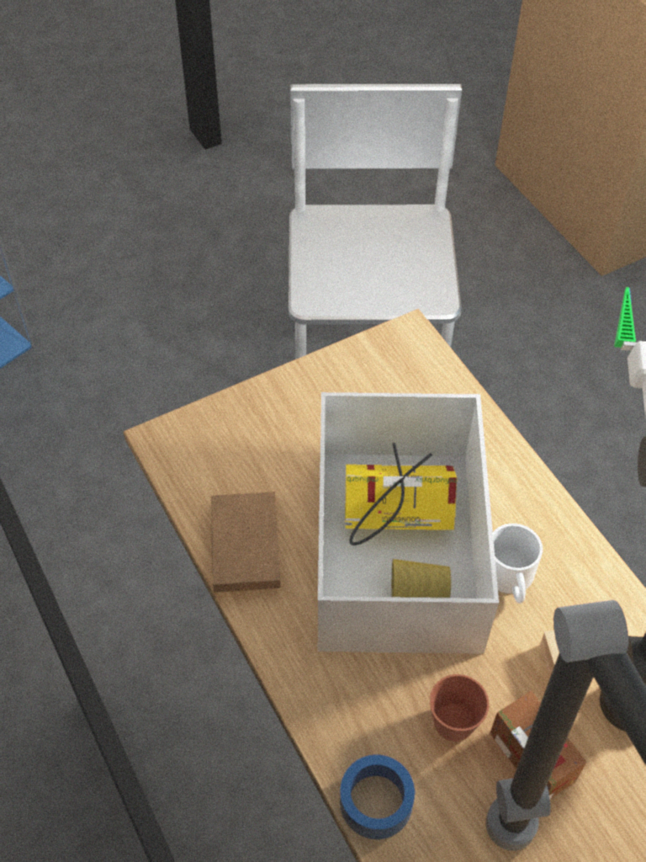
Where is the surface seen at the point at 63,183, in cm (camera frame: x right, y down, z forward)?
(-88.1, -84.1, 376.3)

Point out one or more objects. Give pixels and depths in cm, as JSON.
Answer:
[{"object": "box", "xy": [419, 499], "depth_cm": 180.1}]

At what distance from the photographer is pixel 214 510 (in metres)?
1.850

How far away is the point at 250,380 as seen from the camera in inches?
80.75

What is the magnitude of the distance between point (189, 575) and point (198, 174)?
1.552 metres

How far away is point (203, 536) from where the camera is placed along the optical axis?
185.2 centimetres

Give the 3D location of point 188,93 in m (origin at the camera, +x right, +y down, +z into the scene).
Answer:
(-0.456, -1.149, 3.771)

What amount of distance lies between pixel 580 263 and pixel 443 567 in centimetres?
205.5

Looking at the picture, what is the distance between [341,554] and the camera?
6.004 feet

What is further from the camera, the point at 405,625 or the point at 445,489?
the point at 445,489

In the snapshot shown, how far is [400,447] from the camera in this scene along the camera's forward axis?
193.0 cm

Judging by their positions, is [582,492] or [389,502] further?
[582,492]

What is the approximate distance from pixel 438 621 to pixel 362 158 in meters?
1.592

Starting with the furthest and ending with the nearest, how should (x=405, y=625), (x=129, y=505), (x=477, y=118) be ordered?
(x=477, y=118), (x=129, y=505), (x=405, y=625)

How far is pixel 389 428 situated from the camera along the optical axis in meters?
1.886

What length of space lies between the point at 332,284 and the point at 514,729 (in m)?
1.531

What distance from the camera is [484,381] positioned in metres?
3.261

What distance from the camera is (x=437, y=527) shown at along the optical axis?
1.813 m
